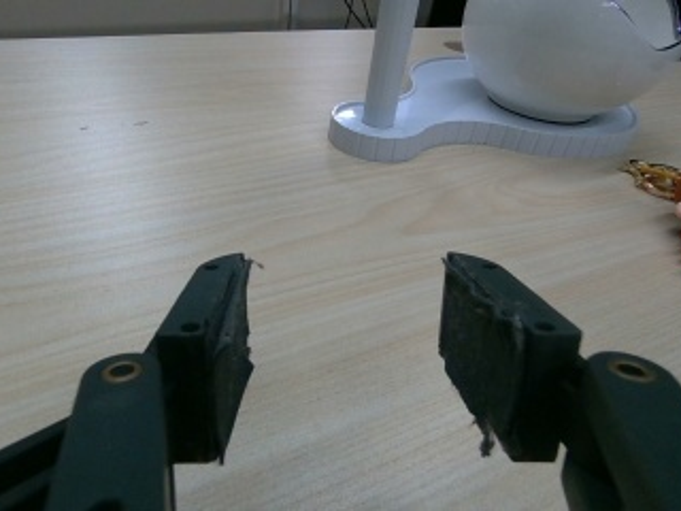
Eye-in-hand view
> Which of pixel <269, 397> and pixel <281, 284> is at the front, depth-wise?
[A] pixel <269, 397>
[B] pixel <281, 284>
A
> Report the depth value at pixel <326, 26>.
[A] 1703 millimeters
[B] 873 millimeters
A
> what's the real distance pixel <496, 320> to pixel <281, 284>
[A] 111 millimeters
[B] 170 millimeters
A
> depth of pixel <539, 162>
[A] 175 millimeters
[B] 299 millimeters
B
> i need the depth for pixel <496, 320>
[A] 363 millimeters
[B] 80 millimeters
[C] 171 millimeters
[D] 38 millimeters
B
